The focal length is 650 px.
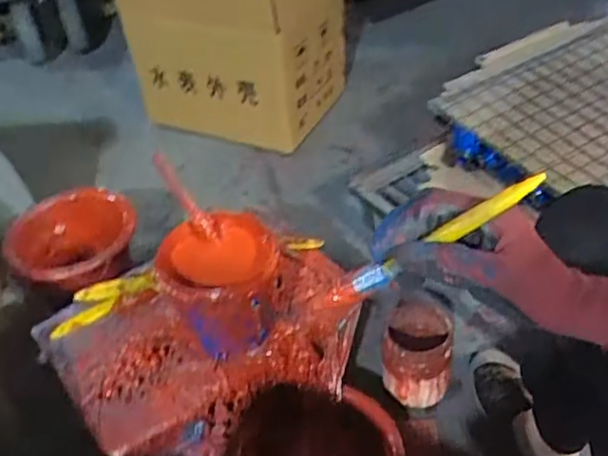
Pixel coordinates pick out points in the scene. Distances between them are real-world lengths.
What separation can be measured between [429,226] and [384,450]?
49.8 centimetres

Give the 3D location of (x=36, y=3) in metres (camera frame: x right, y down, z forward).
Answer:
(-0.510, -0.428, 1.234)

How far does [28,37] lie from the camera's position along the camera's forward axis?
1.320 metres

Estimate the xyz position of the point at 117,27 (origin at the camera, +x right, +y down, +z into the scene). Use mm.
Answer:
(-371, -399, 1287)

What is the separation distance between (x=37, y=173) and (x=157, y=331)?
69.0 centimetres

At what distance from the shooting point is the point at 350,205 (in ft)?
3.926

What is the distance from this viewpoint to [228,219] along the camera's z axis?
85.6 cm

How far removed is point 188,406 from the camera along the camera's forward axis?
0.796 meters

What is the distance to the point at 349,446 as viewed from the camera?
2.784 ft

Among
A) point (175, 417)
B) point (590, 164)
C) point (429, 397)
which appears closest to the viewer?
point (590, 164)

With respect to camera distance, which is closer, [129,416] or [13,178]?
[129,416]

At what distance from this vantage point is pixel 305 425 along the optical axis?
0.849 m

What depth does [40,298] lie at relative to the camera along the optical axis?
117.6 centimetres

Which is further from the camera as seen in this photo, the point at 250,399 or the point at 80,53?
the point at 80,53

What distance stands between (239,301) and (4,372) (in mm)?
514

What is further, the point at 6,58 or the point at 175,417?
the point at 6,58

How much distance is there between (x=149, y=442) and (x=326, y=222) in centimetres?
53.8

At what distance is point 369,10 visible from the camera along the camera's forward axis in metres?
1.550

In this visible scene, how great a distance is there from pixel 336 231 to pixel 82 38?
67.4 cm

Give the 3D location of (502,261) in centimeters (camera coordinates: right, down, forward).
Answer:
(12.7, 2.2, 41.6)

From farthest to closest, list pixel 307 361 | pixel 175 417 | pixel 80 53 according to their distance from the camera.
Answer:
pixel 80 53 → pixel 307 361 → pixel 175 417

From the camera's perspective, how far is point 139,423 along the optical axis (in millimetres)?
797

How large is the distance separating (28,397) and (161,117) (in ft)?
2.250
